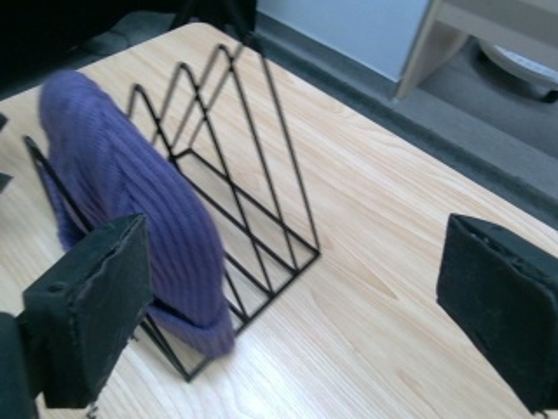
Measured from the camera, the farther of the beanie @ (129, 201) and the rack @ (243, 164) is the rack.
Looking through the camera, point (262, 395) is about 27.8 centimeters away.
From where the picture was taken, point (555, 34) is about 105.4 centimeters away.
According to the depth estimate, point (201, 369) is 28.3 centimeters from the camera.
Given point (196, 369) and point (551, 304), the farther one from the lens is point (196, 369).
